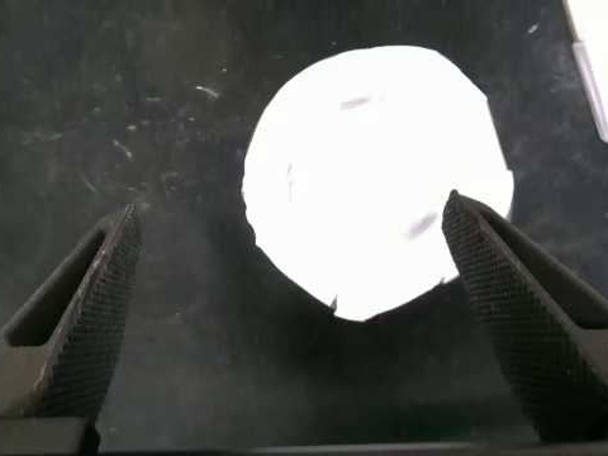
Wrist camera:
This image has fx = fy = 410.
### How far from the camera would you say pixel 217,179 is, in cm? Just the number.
18.0

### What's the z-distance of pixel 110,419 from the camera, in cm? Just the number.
21.2

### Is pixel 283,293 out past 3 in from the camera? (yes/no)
Yes

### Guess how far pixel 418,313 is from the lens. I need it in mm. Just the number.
215

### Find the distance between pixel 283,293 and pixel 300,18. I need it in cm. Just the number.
12.2

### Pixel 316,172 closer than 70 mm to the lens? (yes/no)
No

